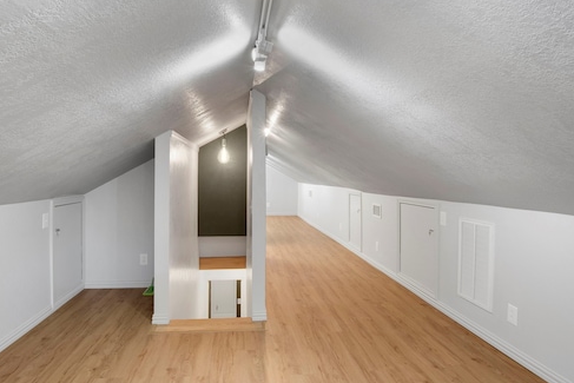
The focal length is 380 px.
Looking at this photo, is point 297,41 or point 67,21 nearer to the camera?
point 67,21

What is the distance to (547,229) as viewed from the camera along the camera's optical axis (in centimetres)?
280

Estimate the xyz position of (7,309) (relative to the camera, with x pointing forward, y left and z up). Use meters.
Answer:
(3.14, 2.35, -0.99)

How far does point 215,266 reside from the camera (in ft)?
22.0

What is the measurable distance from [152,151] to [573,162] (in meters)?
4.03

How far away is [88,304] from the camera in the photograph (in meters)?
4.33

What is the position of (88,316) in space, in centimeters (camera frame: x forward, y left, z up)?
(395, 208, -130)

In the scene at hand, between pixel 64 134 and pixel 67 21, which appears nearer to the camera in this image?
pixel 67 21

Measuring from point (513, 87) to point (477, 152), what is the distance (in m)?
0.86

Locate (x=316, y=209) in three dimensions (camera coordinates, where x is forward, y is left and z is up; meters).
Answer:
(10.70, -0.81, -0.48)

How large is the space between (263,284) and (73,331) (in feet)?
6.03

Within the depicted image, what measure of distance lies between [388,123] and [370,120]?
213mm

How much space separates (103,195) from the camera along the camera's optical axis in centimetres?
491

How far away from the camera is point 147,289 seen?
15.8ft

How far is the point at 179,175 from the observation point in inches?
178

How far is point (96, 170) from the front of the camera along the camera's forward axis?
12.4 feet

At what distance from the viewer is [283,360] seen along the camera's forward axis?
10.2ft

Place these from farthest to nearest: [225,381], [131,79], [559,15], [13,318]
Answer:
[13,318] > [225,381] > [131,79] > [559,15]

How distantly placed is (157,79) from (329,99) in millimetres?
1469

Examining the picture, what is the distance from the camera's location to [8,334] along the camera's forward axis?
10.4 feet

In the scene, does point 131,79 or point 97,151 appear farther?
point 97,151

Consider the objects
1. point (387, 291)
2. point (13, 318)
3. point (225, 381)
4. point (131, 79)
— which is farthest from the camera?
point (387, 291)

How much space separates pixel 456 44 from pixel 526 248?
2.04 m
